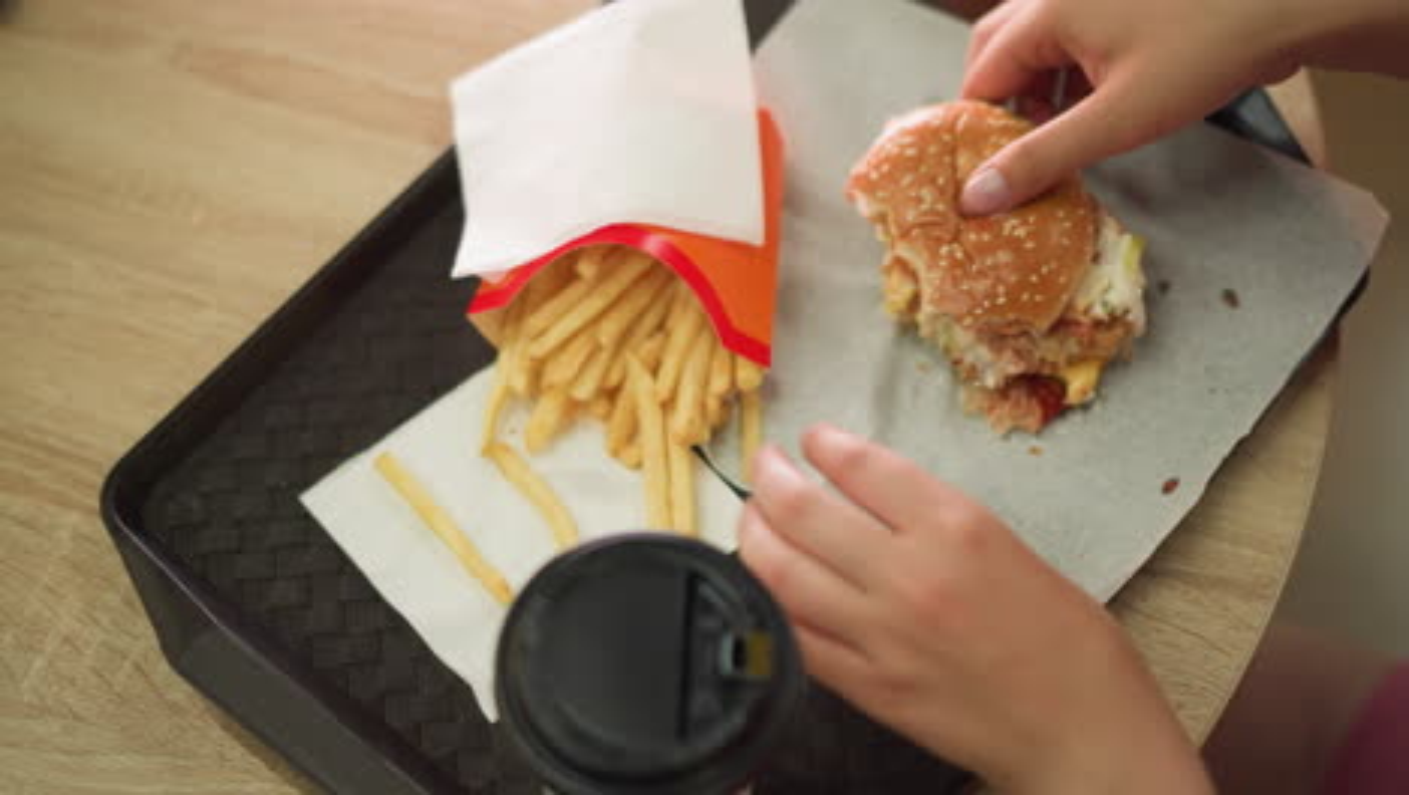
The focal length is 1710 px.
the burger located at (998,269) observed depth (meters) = 0.588
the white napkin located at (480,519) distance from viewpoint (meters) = 0.582
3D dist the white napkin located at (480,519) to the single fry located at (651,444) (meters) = 0.064
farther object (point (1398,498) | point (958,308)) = point (1398,498)
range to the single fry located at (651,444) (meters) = 0.580
